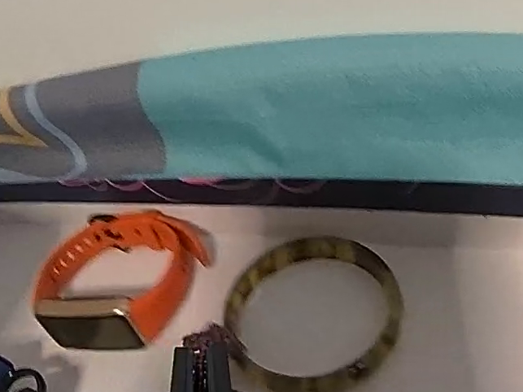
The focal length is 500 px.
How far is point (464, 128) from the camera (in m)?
0.20
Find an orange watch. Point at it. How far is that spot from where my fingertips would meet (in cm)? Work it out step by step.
Where the fingertips would meet: at (198, 376), depth ~ 12.9 cm
Orange watch: at (107, 324), depth ~ 17.6 cm
Ahead = object depth - fingertip depth = 17.6 - 12.9 = 4.7 cm
Right of the fingertips ~ -3.2 cm
Down from the fingertips ~ -0.6 cm
Total distance = sqrt(ahead**2 + right**2 + down**2) = sqrt(4.7**2 + (-3.2)**2 + (-0.6)**2) = 5.7 cm
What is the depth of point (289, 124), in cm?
23.8
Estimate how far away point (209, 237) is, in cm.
20.4
